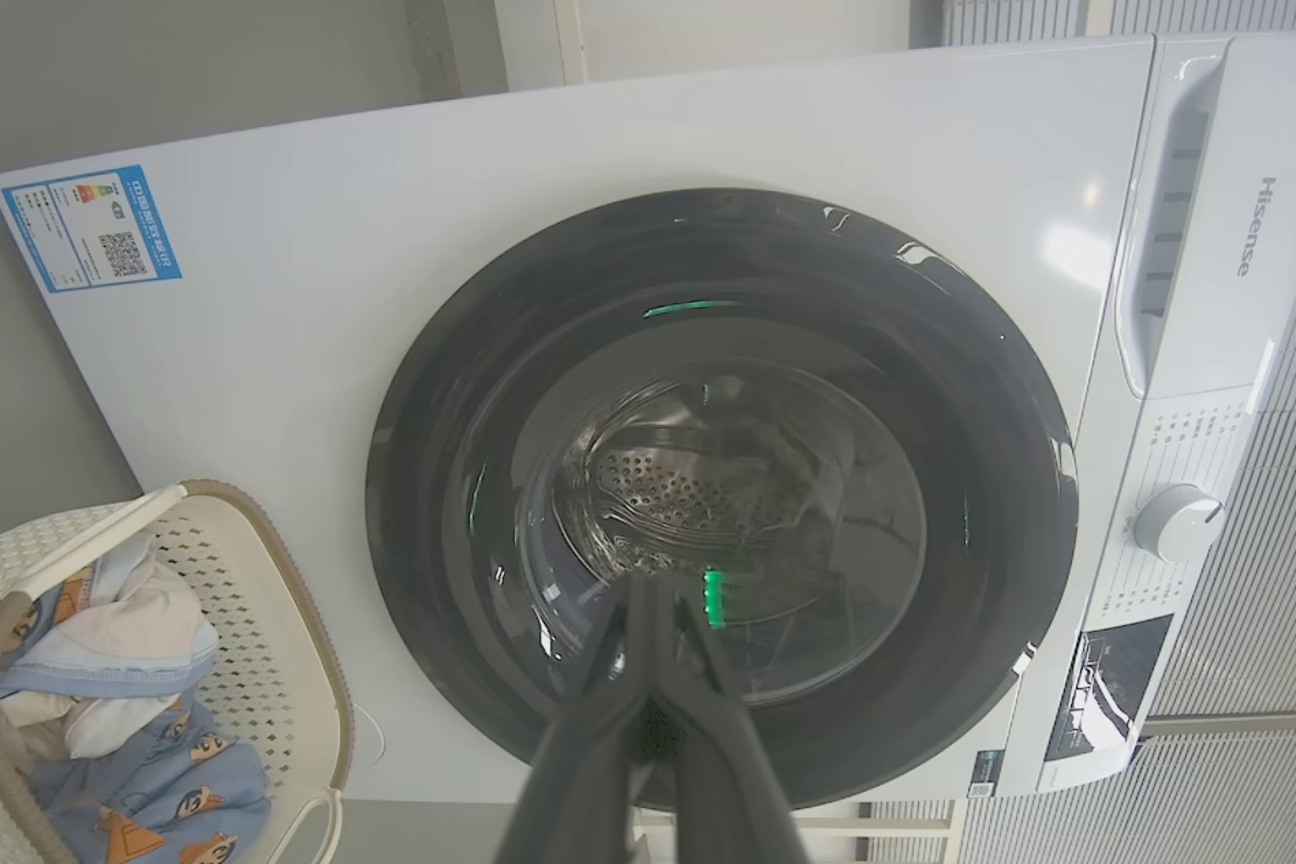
Operator: Is the knob near <1181, 520> more than 0.03 meters in width?
Robot: Yes.
Operator: Which way sideways should the knob near <1181, 520> move so that it sits halfway across the photo horizontally?
Robot: Left.
